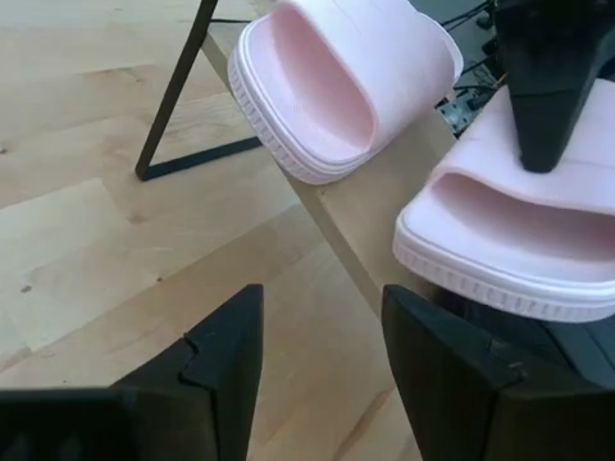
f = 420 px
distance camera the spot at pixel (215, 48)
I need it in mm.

From where the picture was taken, the spot at pixel (215, 48) is about 234 millimeters away.

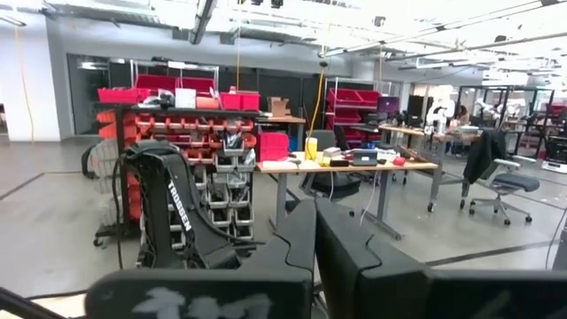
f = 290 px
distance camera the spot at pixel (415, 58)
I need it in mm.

From where the picture was taken, the spot at pixel (415, 58) is about 5344 millimeters away.

